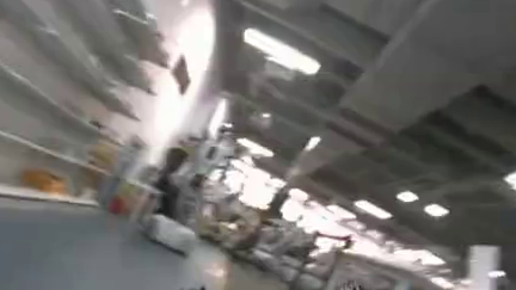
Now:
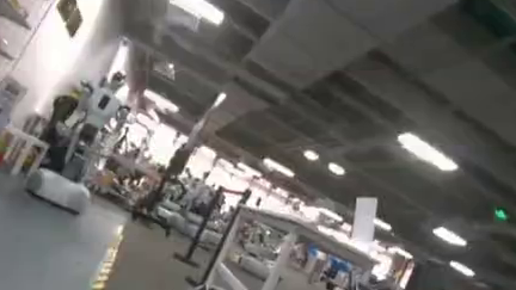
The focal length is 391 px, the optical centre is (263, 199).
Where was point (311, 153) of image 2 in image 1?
[408, 194]
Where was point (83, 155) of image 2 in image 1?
[193, 202]
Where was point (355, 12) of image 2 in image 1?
[455, 53]
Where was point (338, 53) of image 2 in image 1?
[437, 93]
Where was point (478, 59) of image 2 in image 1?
out of view
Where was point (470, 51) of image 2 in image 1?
out of view
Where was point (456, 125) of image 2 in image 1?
out of view
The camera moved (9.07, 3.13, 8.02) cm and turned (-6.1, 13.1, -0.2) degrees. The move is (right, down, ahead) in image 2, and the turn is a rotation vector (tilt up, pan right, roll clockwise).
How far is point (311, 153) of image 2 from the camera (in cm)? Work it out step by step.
Same point in image 1: (408, 194)
Lens distortion: small
Corrected for the turn = (408, 194) rotated by (6.1, -13.1, 0.2) degrees = (313, 154)
Parallax in x = 313 - 311 = 2 px, too small to triangulate
Depth by eye ~ 880.2 cm
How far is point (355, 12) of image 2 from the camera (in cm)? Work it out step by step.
Same point in image 1: (455, 53)
Lens distortion: small
Corrected for the turn = (455, 53) rotated by (6.1, -13.1, 0.2) degrees = (360, 18)
Parallax in y = 18 - 12 = 6 px, too small to triangulate
Depth by eye ~ 422.2 cm
